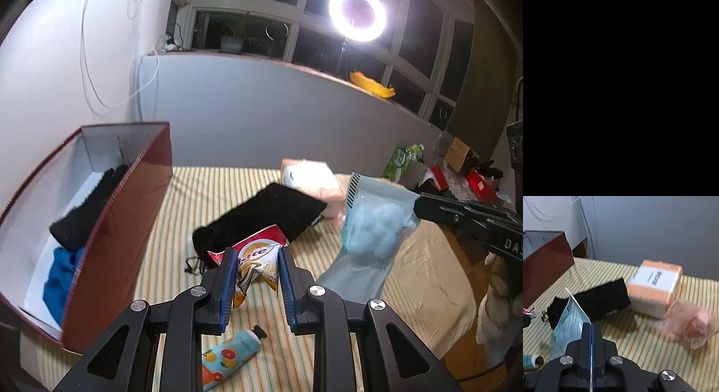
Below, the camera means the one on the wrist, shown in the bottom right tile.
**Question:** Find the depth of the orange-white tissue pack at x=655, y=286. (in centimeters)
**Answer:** Roughly 28.0 centimeters

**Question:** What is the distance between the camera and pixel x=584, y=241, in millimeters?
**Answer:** Roughly 813 millimeters

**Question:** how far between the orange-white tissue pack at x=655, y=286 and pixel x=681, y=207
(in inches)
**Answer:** Roughly 17.0 inches

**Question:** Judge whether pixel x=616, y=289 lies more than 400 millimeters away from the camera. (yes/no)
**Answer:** No

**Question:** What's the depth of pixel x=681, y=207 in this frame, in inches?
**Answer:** Roughly 20.9 inches

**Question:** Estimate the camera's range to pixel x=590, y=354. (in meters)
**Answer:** Roughly 0.087 meters

